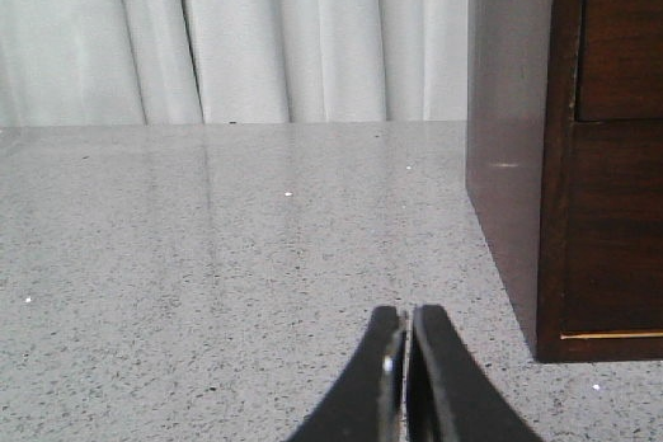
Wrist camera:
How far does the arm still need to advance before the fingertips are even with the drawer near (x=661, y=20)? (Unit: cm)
15.7 cm
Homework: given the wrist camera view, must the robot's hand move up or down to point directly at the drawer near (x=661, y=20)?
Up
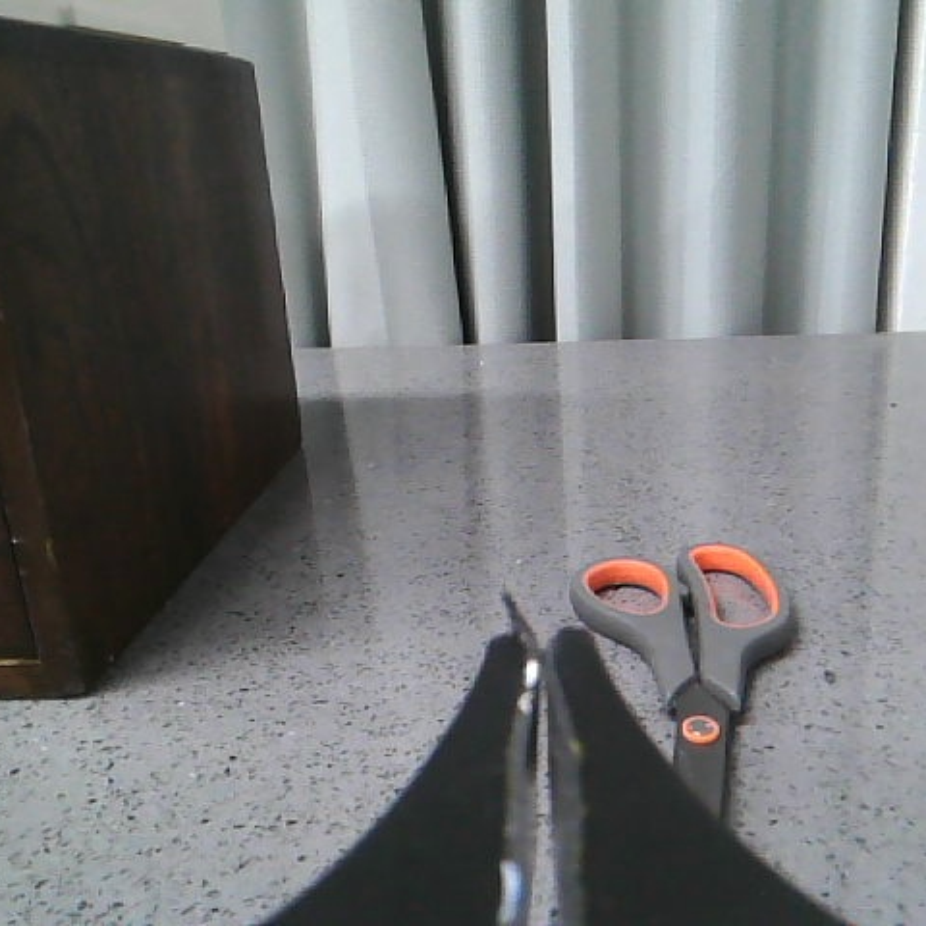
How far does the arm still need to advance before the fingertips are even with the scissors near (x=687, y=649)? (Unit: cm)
16.0 cm
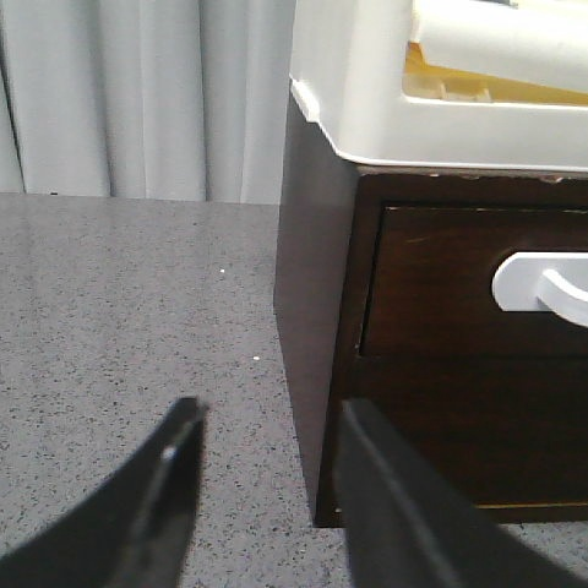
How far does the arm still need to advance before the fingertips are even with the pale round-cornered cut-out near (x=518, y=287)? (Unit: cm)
15.9 cm
